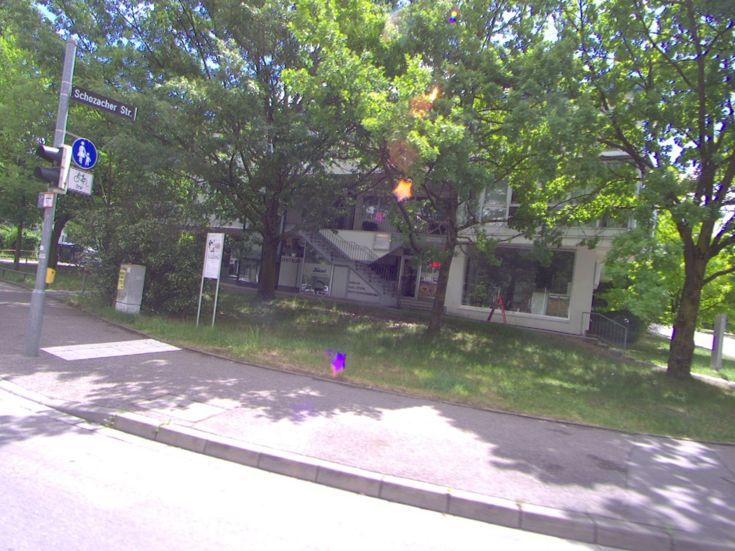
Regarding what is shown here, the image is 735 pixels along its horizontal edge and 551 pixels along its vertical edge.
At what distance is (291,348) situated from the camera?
856cm

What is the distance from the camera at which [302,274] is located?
27.9 m

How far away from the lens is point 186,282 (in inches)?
406

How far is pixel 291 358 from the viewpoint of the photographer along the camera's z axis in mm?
7632

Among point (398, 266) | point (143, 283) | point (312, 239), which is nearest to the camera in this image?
point (143, 283)

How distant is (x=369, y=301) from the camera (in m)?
22.9

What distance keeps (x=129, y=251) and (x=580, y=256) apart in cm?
1655

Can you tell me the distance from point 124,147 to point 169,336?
348cm

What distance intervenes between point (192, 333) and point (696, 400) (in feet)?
31.9

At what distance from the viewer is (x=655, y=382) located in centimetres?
1049

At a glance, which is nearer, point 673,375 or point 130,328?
point 130,328

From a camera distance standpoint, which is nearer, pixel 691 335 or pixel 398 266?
pixel 691 335

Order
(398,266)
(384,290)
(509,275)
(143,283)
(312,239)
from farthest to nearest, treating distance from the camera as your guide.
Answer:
(509,275) → (398,266) → (312,239) → (384,290) → (143,283)

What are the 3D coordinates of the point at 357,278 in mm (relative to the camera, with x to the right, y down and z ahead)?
(-532, 137, 23311)

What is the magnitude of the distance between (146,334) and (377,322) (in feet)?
25.1

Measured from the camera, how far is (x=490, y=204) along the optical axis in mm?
20326

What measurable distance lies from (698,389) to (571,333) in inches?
334

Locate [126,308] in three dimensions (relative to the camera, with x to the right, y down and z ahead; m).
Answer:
(-5.29, 0.70, 9.74)

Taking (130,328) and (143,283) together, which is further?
(143,283)

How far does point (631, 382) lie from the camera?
10.1 meters

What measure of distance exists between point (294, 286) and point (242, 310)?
13584mm

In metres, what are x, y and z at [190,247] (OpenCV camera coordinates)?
(-4.37, -0.65, 11.08)

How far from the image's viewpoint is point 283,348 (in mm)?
8438
